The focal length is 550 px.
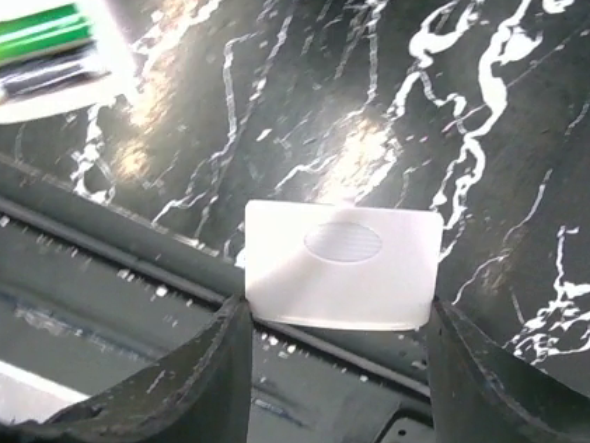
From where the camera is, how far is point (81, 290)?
405 millimetres

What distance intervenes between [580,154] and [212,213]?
0.231m

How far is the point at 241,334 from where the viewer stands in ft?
0.399

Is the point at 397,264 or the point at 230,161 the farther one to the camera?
the point at 230,161

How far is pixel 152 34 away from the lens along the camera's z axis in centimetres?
32.6

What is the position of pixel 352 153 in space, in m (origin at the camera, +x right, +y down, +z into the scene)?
(0.035, -0.041, 0.334)

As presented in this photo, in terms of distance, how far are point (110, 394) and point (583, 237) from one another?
32.2 cm

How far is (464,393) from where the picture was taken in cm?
9.2

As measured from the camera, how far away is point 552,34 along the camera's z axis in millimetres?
289

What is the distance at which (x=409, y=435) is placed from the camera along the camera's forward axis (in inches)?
15.61

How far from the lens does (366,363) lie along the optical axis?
1.297 ft

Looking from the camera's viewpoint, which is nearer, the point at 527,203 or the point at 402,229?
the point at 402,229

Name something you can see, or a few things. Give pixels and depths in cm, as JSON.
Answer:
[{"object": "small white cover plate", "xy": [342, 265], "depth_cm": 14.1}, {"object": "green battery", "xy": [17, 38], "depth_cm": 15.5}]

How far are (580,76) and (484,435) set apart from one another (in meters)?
0.277

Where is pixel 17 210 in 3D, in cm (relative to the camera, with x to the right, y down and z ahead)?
(-18.6, -0.7, 38.9)

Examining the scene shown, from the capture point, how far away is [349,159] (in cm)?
33.6

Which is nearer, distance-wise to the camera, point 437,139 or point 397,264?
point 397,264

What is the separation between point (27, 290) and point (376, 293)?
1.132ft
